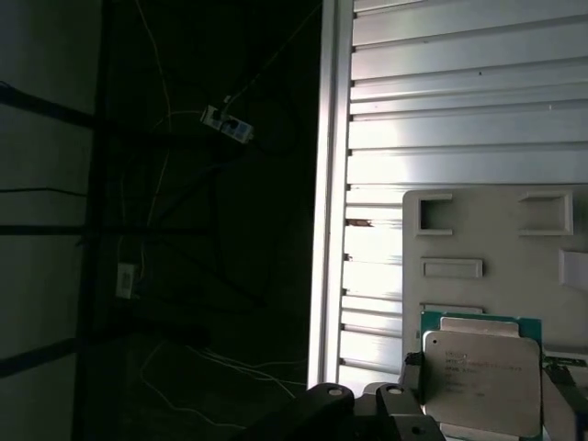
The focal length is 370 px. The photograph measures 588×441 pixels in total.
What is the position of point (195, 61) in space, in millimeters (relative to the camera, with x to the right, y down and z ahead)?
(-355, -606, 1318)

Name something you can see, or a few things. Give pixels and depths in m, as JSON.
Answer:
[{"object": "ribbed metal table", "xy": [459, 92], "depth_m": 0.320}, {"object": "cpu", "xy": [482, 380], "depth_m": 0.143}, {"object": "grey fixture", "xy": [496, 239], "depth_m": 0.304}]

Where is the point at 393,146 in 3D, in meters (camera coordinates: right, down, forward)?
(0.094, -0.075, 0.338)

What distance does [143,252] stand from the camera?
139.1cm

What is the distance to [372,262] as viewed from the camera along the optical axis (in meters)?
0.343

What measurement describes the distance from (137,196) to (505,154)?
1.353 m

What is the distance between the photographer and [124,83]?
143.1 centimetres

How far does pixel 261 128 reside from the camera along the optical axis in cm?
122.7

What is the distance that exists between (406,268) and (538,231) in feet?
0.351

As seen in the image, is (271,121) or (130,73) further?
(130,73)

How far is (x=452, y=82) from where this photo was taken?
32.2 cm

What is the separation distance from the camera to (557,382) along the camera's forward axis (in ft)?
0.423

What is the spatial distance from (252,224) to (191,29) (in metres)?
0.760

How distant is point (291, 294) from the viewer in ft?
3.878

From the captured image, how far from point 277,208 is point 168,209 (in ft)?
1.447

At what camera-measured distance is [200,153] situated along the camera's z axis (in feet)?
4.288

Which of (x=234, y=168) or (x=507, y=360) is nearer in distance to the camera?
(x=507, y=360)

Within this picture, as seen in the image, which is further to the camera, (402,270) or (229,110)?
(229,110)
